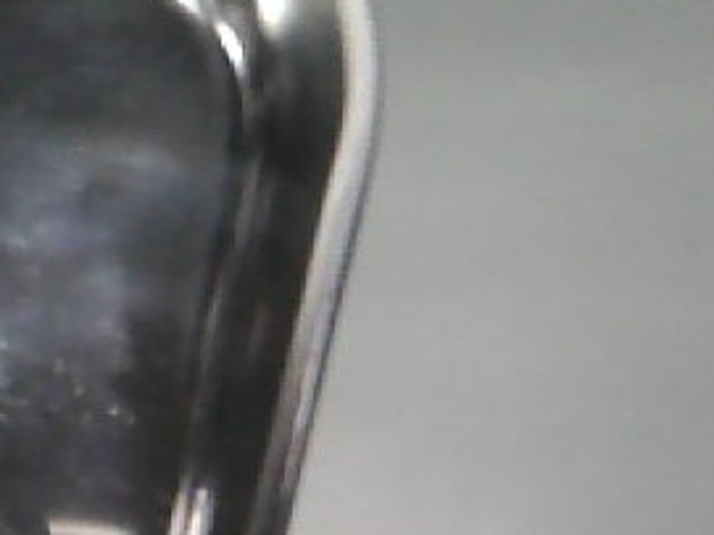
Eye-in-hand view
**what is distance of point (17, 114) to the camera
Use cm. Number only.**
15.1

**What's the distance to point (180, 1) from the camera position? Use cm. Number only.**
15.4

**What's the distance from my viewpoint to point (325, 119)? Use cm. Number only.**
14.8

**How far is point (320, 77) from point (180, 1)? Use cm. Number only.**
2.0

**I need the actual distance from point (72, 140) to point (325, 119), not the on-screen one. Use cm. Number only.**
3.0

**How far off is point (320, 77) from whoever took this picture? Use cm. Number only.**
14.9

